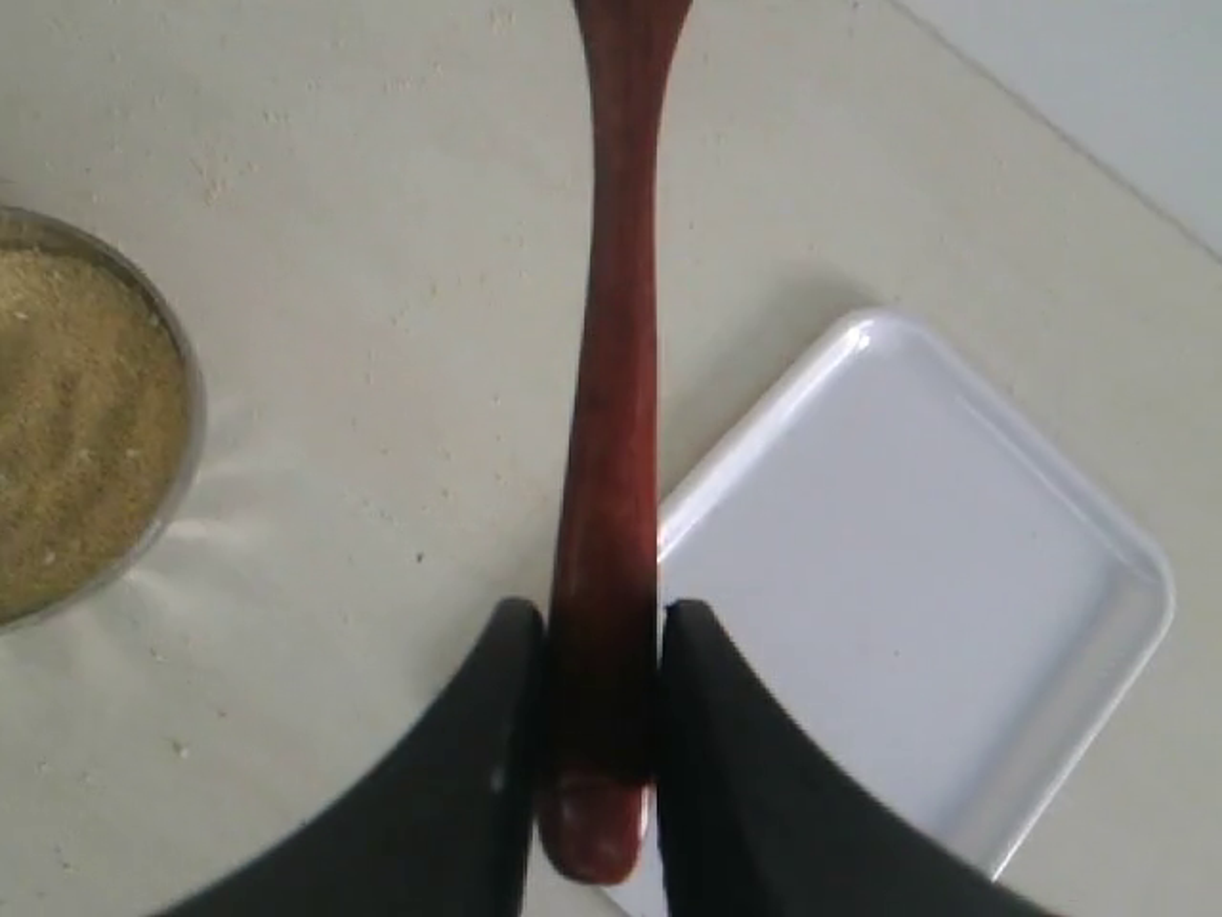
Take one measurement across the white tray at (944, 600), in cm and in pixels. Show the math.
True size ≈ 19.5 cm
Opposite edges: (748, 417), (1089, 740)
Size in pixels = √((1089 − 748)² + (740 − 417)²) = 470 px
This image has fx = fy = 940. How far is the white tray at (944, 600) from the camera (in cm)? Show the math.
Distance from the camera = focal length × true size / size in pixels = 940 × 19.5 / 470 = 39.0 cm
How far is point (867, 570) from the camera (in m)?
0.40
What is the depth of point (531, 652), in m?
0.10
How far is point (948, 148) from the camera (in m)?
0.45
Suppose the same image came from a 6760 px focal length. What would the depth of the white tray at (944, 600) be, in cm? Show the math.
Distance from the camera = focal length × true size / size in pixels = 6760 × 19.5 / 470 = 280.5 cm
